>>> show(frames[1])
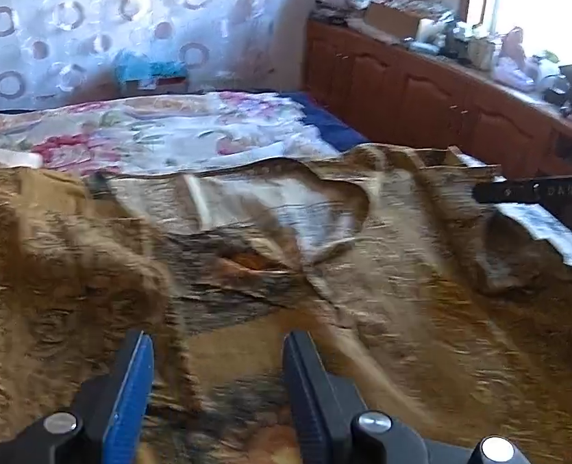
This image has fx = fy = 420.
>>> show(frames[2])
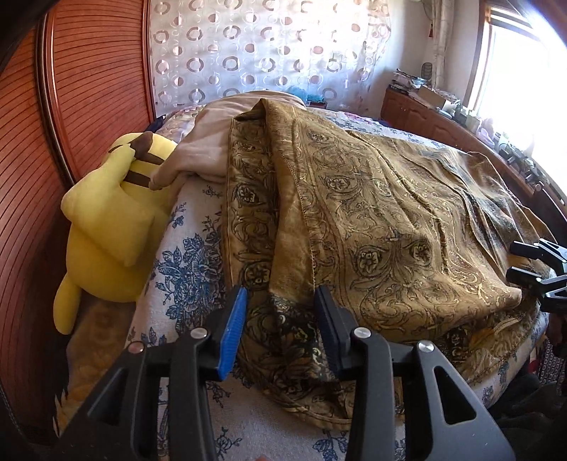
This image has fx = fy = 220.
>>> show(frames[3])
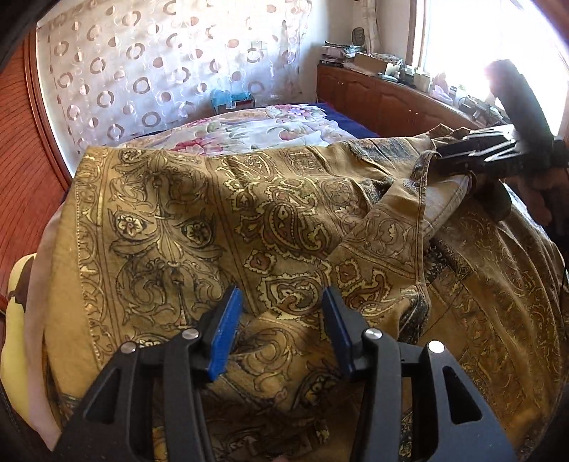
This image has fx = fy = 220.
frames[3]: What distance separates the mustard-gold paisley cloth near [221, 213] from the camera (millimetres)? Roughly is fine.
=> 132 millimetres
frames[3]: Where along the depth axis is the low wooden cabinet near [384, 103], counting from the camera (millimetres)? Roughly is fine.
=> 1217 millimetres
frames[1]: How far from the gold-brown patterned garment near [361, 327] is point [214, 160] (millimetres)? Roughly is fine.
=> 845 millimetres
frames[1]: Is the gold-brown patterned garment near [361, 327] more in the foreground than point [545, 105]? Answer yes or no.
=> yes
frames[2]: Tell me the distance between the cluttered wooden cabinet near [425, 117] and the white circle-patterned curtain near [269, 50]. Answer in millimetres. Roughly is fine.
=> 1429 millimetres
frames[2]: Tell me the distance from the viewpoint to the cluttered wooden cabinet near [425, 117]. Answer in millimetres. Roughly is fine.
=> 1318 millimetres
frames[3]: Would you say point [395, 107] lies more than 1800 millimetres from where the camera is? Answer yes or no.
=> no
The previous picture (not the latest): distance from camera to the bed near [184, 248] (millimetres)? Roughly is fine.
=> 144 millimetres
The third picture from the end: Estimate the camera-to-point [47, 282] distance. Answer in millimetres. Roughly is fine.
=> 209 millimetres
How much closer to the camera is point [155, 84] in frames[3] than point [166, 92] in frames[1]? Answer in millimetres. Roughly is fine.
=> 576 millimetres
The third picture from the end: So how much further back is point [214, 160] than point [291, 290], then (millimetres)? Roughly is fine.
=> 766 millimetres
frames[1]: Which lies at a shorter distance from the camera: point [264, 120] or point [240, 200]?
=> point [240, 200]
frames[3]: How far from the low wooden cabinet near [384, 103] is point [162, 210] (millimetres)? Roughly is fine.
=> 1638 millimetres
